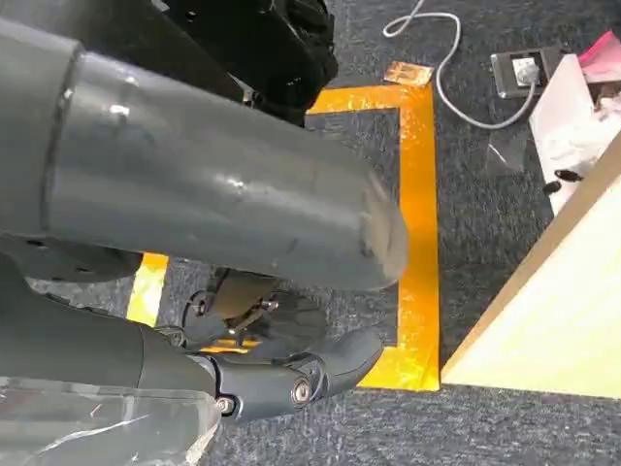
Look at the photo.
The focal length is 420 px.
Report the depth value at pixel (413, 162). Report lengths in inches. 33.5 inches or so.
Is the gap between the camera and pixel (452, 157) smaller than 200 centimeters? Yep
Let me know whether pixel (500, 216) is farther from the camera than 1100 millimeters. Nope
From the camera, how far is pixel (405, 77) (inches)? Approximately 37.7 inches.
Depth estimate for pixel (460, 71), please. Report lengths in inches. Roughly 37.0 inches from the viewpoint.
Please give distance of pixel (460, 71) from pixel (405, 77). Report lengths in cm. Roughly 11.5 centimeters.
